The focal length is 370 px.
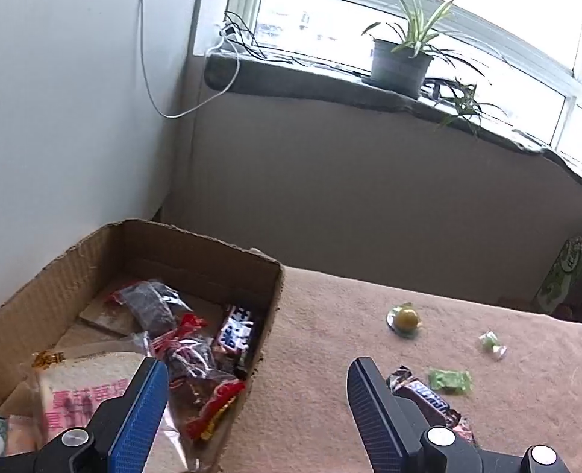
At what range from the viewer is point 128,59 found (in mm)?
417

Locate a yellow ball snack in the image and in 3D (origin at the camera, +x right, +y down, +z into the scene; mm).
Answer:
[405,318], at (120, 83, 366)

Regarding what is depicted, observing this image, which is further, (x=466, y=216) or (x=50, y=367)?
(x=466, y=216)

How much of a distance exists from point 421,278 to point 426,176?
0.285 metres

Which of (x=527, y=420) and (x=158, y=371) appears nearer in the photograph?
(x=158, y=371)

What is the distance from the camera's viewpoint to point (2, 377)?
0.183m

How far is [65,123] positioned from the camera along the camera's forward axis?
30.7 cm

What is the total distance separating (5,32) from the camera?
0.176 meters

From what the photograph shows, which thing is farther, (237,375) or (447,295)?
(447,295)

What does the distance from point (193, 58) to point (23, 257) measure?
57.3 centimetres

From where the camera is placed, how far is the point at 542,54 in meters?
1.309

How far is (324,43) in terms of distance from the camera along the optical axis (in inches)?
54.34

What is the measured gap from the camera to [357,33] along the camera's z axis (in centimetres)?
135.4

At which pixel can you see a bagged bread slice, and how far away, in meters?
[85, 399], 0.178 meters

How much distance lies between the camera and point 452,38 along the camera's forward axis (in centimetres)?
132.6

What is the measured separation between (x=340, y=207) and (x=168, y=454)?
72.9cm

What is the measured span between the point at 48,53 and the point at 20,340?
238 millimetres

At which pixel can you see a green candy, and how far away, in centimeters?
(450,382), 31.2 centimeters

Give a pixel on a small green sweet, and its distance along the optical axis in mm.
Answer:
(491, 342), 372 mm

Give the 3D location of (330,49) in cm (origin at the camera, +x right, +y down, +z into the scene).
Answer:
(17.4, -77.0, 139.0)

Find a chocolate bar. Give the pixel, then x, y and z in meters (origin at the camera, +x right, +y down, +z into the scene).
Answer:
(235, 332), at (-0.042, 0.074, 0.278)

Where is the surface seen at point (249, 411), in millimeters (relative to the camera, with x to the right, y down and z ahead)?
(-29, 127, 248)
